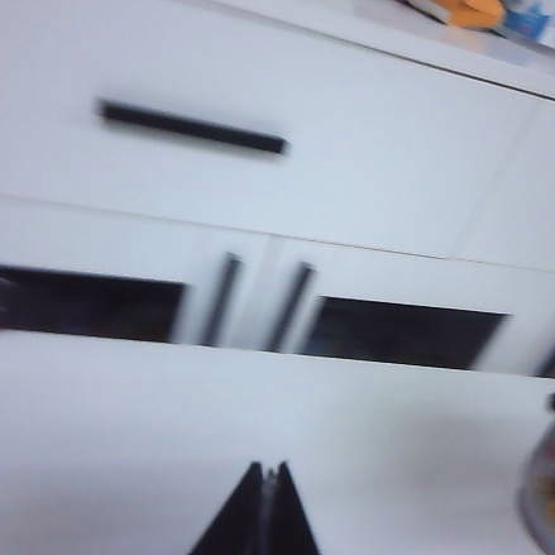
Query: Do I correct left or right to get aligned with the handle located at (113,111)?
Result: left
Query: How much does the wrist need to advance for the fingertips to be even with the handle located at (113,111) in cm? Digits only.
Result: 36.5
